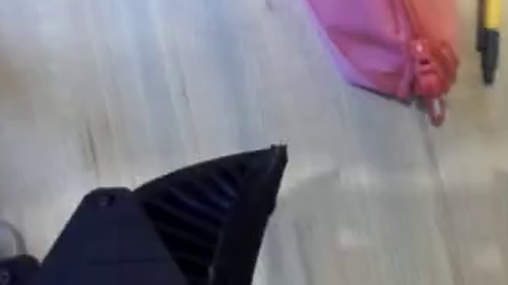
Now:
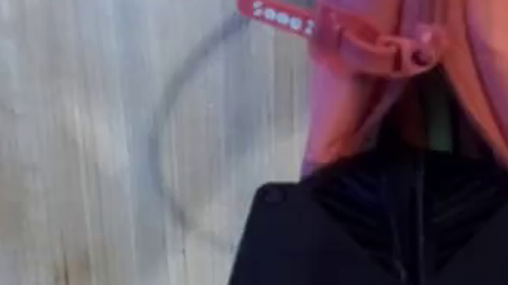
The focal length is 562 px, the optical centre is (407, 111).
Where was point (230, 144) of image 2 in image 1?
out of view
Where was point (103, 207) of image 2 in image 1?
[117, 77]
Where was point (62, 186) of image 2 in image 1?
[82, 68]
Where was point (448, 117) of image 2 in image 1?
out of view
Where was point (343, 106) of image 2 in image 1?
out of view
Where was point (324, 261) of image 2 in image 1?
on the gripper
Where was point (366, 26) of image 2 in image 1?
out of view
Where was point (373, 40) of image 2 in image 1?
out of view
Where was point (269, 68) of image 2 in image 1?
out of view
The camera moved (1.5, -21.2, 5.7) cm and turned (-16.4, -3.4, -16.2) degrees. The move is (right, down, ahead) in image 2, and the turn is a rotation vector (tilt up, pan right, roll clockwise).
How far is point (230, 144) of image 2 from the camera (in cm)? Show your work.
Same point in image 1: out of view, so can't triangulate
Estimated depth ≈ 26.2 cm
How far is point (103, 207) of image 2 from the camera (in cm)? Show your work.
Same point in image 1: (117, 77)
Lens distortion: small
Corrected for the turn = (117, 77) rotated by (16.4, 3.4, 16.2) degrees = (182, -168)
Disparity in y = -168 − 207 = -375 px
Pixels from centre = -168 − 111 = -279 px
Depth = (focal length × move down − pixels from centre × move ahead) / disparity = (562 × (-21.2) − (-279) × 5.7) / (-375) = (-11914.4 − (-1590.3)) / (-375) = -10324.1 / (-375) = 27.5 cm
